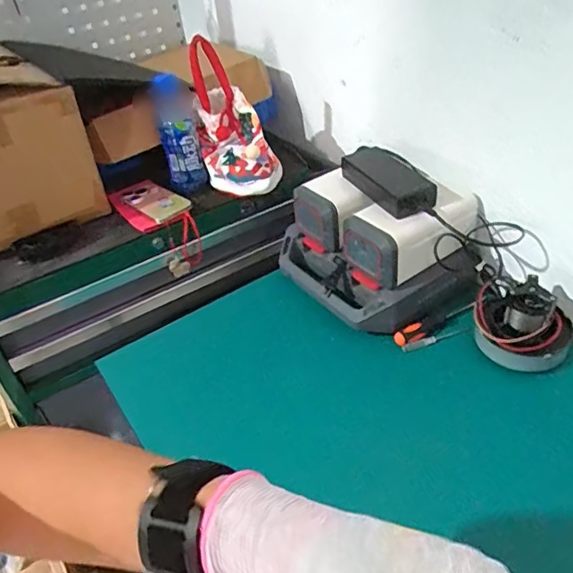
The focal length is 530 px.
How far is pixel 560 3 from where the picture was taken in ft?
2.19

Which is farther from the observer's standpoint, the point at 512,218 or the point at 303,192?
the point at 303,192

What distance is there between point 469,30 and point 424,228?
0.30m

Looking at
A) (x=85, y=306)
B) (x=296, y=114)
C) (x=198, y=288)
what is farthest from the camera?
(x=296, y=114)

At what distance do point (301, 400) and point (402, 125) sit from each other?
49.8 centimetres

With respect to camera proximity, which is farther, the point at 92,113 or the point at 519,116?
the point at 92,113

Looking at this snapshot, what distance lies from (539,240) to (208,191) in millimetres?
559

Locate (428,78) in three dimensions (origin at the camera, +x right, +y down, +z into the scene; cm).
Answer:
(23.0, -33.7, 86.1)

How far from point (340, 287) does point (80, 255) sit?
428mm

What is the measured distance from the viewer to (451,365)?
805mm

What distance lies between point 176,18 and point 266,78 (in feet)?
0.92

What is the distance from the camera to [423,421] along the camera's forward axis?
814 mm

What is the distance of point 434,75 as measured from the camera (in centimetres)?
85.5

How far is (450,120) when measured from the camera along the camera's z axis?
867 millimetres

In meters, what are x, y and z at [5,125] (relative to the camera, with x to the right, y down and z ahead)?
(-0.432, -0.248, 0.819)

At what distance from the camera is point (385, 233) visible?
2.555 feet

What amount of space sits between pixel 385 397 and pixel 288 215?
0.39 m

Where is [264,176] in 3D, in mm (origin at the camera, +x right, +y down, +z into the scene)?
(-39, -196, 944)

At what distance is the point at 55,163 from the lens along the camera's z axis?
0.94 meters

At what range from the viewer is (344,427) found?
84.0cm

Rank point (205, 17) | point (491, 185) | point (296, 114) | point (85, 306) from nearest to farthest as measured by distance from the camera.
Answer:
point (491, 185) < point (85, 306) < point (296, 114) < point (205, 17)

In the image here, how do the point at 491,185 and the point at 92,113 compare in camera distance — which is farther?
the point at 92,113

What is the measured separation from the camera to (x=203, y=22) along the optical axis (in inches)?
56.92
